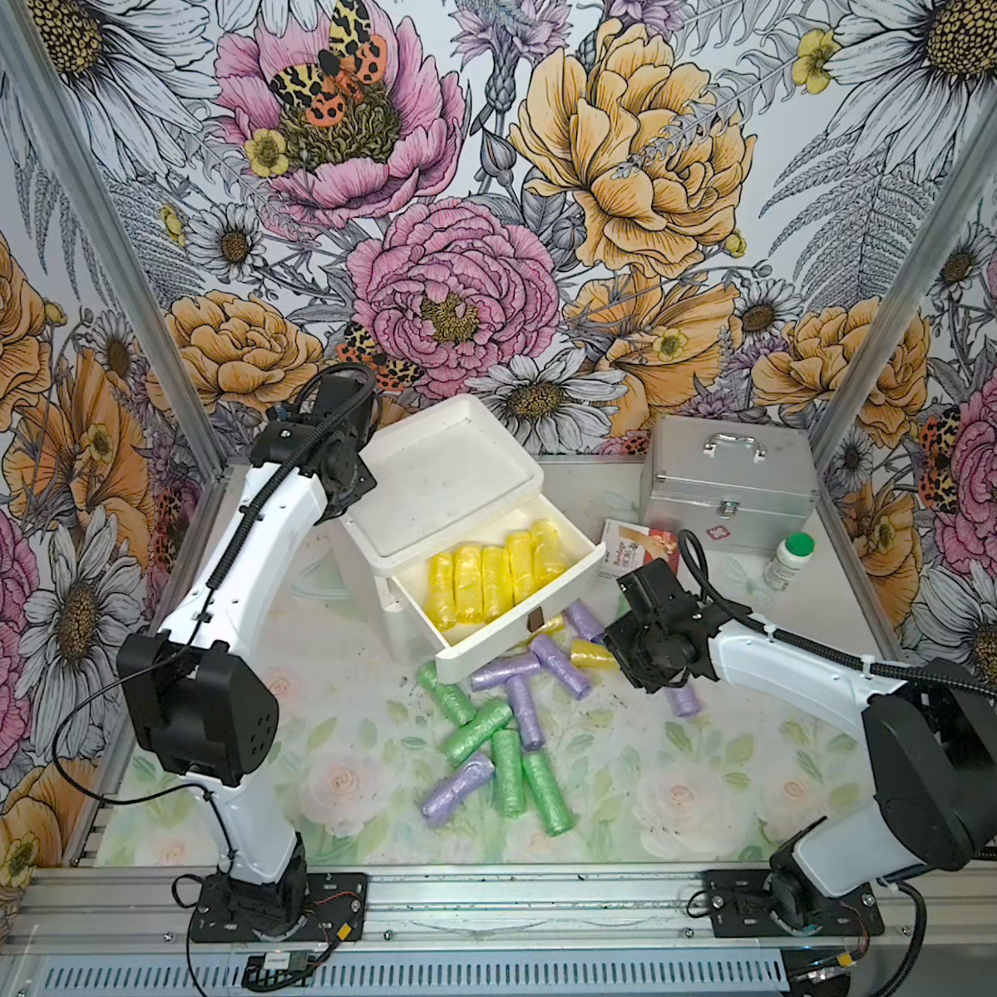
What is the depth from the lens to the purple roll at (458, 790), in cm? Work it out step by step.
Physical size: about 10.7 cm
Opposite edges: (427, 820), (489, 759)
Size in pixels = sqrt((489 - 427)^2 + (820 - 759)^2) = 87 px
Focal length: about 630 px
Distance = focal length * physical size / size in pixels = 630 * 10.7 / 87 = 77.5 cm
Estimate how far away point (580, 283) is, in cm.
99.9
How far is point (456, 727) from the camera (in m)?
0.883
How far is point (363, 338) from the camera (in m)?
1.070
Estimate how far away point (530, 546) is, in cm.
86.4
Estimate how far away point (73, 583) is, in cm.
86.1
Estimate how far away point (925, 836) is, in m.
0.459
